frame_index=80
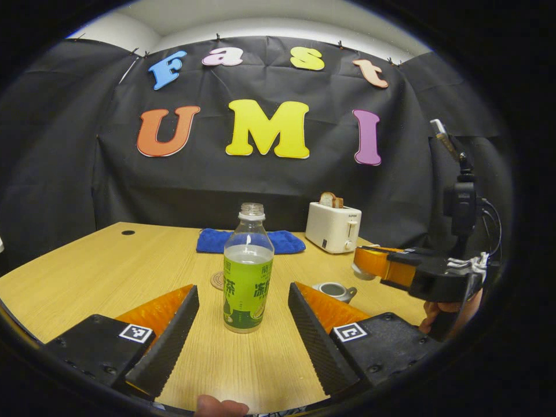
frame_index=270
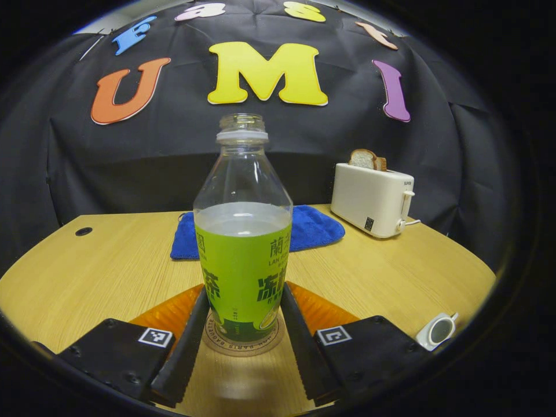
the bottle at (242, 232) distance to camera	8 cm
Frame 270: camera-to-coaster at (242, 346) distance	12 cm
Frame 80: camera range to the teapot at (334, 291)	23 cm
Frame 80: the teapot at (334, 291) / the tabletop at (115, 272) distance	42 cm
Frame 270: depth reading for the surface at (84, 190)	34 cm
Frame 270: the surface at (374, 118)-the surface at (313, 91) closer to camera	the surface at (313, 91)
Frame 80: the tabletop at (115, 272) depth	25 cm
